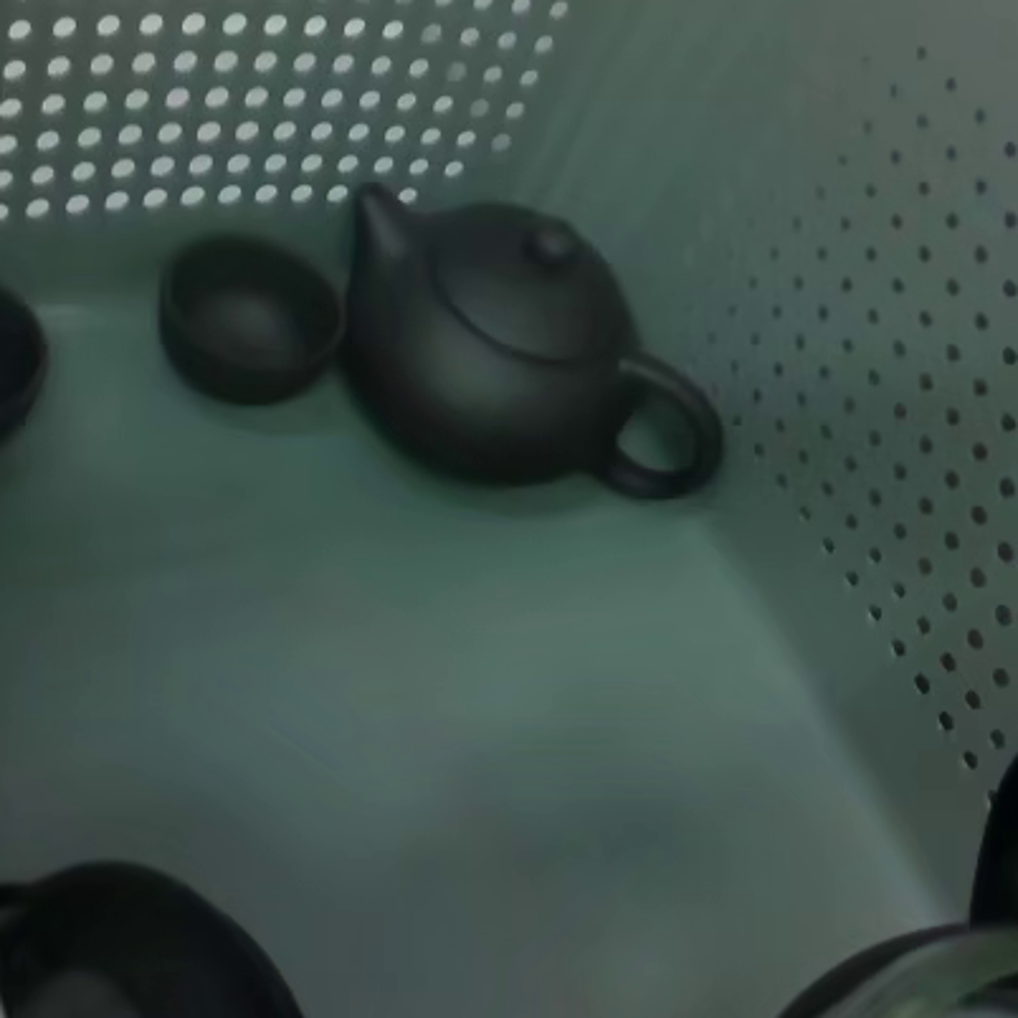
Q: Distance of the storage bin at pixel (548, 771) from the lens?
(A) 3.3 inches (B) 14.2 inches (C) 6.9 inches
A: (B)
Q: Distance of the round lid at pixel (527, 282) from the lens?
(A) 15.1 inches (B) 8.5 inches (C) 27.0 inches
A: (A)
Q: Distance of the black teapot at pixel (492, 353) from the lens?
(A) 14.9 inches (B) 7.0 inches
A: (A)
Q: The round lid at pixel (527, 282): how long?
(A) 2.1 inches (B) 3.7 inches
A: (A)
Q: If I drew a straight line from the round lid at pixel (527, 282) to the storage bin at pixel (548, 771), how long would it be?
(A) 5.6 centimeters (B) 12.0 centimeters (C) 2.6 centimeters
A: (B)
